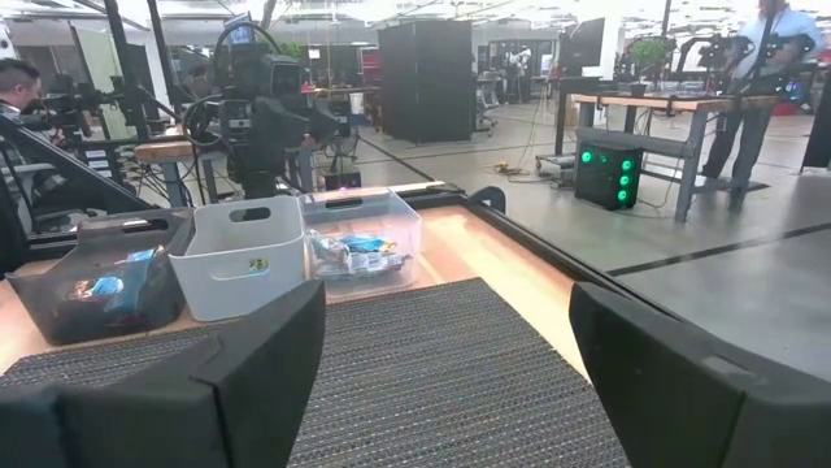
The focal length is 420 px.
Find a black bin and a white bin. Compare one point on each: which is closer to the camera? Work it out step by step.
Black bin: pixel (52, 306), depth ≈ 40.2 cm
White bin: pixel (247, 281), depth ≈ 44.2 cm
Comparison: 40.2 < 44.2
Answer: black bin
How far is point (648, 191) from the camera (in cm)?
344.8
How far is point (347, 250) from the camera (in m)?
0.483
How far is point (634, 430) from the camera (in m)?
0.081
